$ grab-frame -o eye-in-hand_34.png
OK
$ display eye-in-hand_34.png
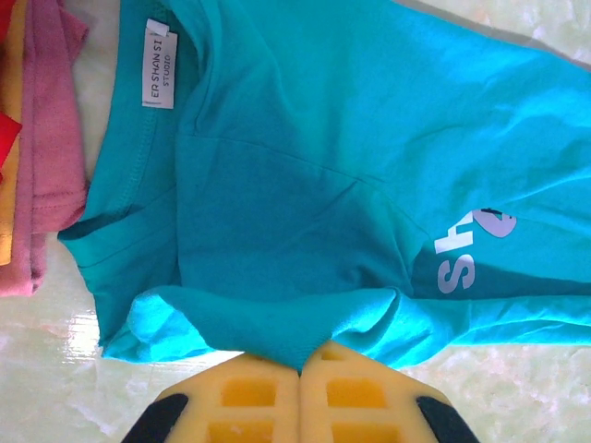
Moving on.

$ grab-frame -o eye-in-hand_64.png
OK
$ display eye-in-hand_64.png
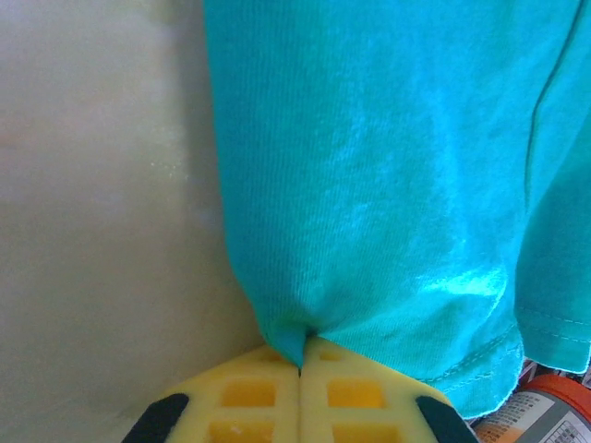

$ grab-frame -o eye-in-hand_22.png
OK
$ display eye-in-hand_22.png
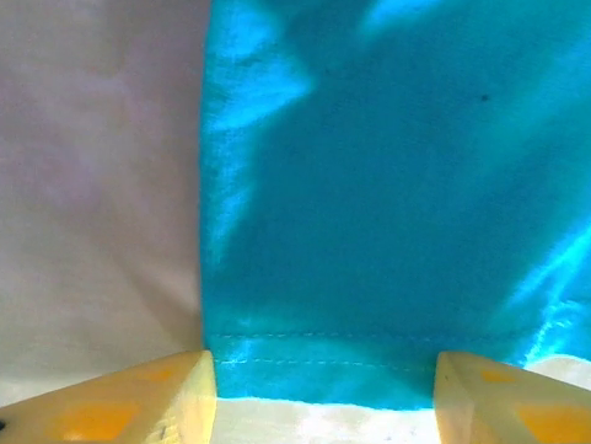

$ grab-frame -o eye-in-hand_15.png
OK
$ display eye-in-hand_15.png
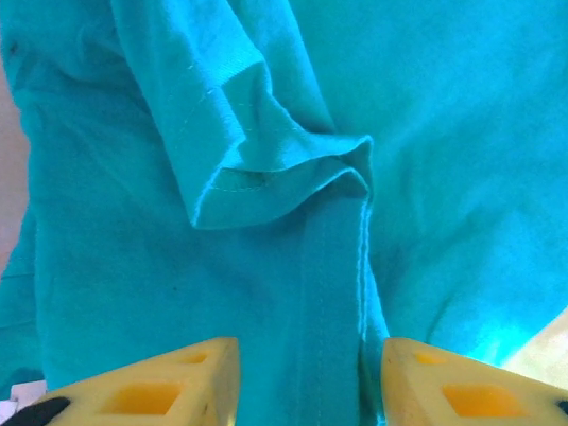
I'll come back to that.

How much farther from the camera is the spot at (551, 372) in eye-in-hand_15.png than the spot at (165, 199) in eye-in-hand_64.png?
3.2 in
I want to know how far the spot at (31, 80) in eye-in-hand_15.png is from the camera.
4.4 in
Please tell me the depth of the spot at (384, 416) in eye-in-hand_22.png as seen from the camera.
4.7 in
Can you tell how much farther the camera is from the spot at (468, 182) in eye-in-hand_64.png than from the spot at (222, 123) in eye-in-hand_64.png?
2.0 in
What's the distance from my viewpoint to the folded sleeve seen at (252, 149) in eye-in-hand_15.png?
4.3 in
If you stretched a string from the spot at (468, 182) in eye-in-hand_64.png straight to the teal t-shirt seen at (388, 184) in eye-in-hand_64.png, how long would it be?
1.6 in
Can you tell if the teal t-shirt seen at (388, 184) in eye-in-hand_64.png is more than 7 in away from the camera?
No
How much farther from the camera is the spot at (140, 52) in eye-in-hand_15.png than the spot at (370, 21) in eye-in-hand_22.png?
1.1 in
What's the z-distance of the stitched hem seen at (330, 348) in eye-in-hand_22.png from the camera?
3.7 in
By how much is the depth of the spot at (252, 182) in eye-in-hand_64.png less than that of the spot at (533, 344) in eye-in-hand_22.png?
1.2 in
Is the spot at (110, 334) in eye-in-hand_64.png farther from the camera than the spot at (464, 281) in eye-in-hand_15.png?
No
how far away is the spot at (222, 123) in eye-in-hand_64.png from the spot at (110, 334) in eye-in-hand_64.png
1.6 in
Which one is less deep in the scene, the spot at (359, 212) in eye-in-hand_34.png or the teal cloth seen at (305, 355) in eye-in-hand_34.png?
The teal cloth seen at (305, 355) in eye-in-hand_34.png
